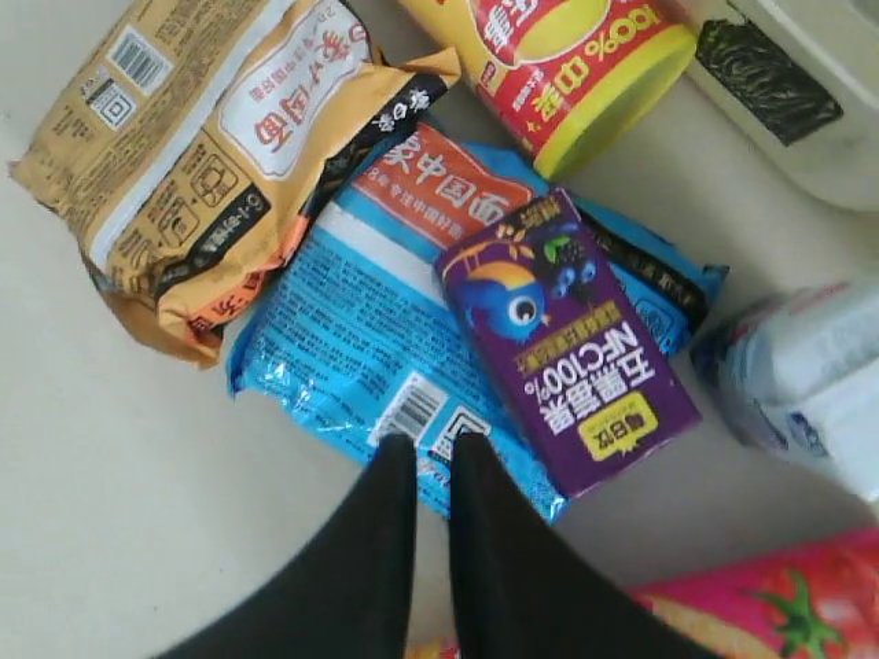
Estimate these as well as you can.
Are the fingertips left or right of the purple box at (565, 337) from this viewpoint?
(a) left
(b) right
a
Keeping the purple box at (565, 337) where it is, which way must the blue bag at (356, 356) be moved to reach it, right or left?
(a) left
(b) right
b
